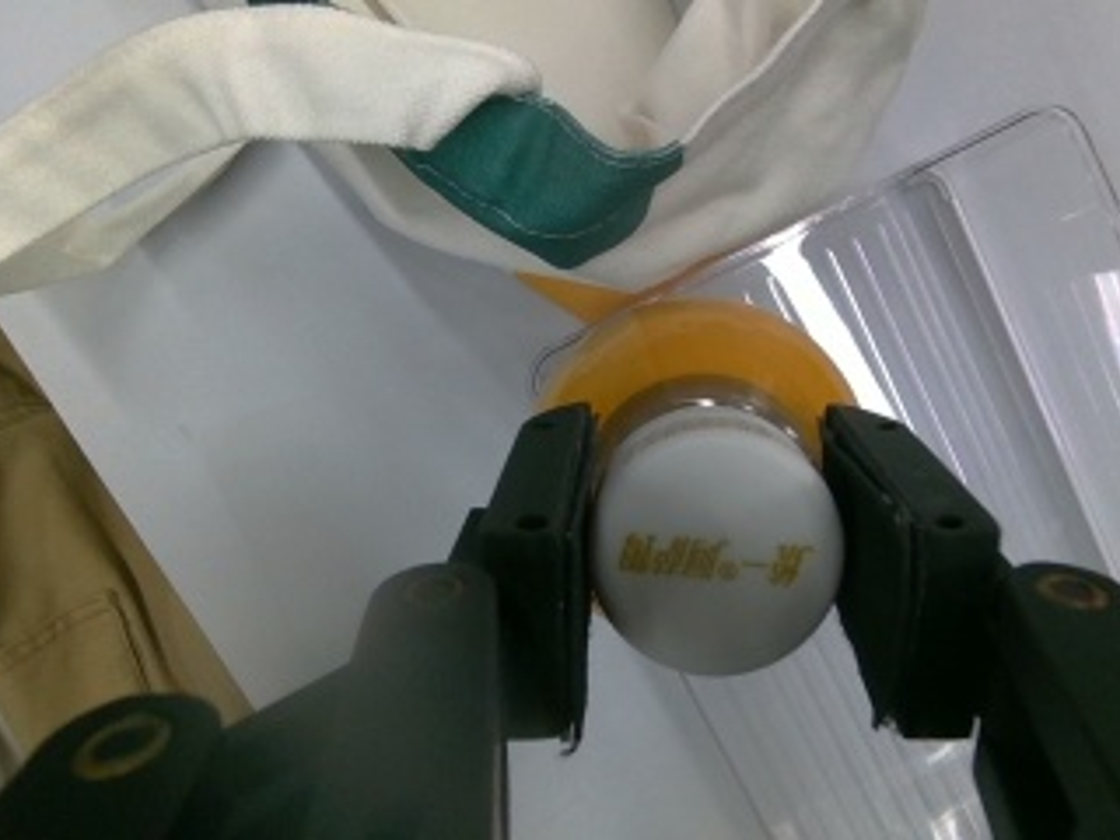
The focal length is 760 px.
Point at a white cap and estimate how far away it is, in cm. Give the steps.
Position in the image: (719, 554)
Endpoints: (717, 407), (717, 673)
Apparent span = 673 - 407 = 266 px
Physical span ≈ 3.1 cm
Depth = focal length * physical span / apparent span = 760 * 3.1 / 266 = 8.9 cm
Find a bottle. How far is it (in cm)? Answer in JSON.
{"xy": [719, 617], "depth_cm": 8.8}
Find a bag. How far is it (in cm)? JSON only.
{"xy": [586, 138], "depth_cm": 14.1}
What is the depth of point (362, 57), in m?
0.14
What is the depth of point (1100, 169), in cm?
26.7
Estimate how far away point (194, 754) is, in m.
0.05
